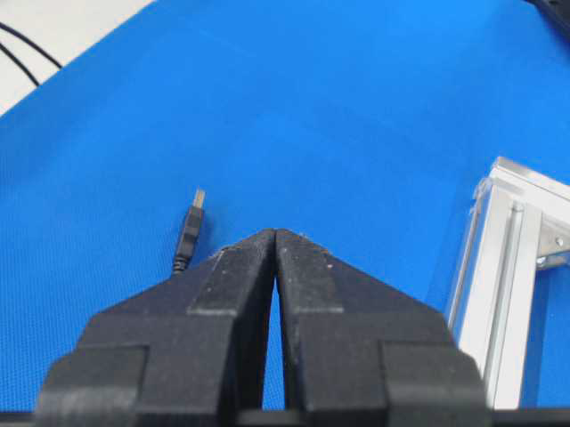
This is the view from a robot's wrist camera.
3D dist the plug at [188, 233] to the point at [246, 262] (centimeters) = 16
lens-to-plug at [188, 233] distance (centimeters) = 27
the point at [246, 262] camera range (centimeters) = 12
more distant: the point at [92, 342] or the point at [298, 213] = point at [298, 213]
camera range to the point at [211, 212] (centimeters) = 29
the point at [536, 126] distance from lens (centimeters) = 40
